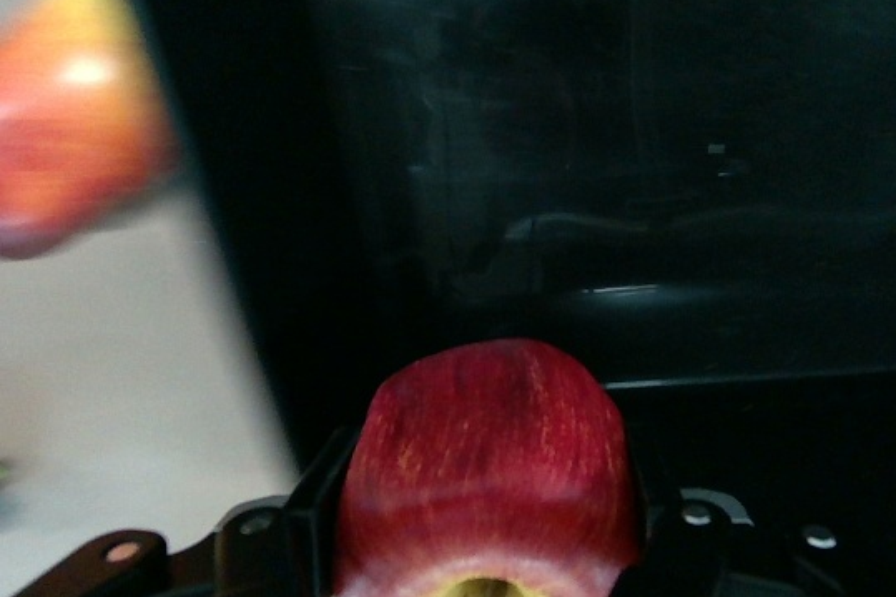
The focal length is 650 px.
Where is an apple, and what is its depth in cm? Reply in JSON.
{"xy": [489, 493], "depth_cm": 12.1}
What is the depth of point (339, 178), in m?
0.249
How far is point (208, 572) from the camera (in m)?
0.105
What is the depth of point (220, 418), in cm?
32.4
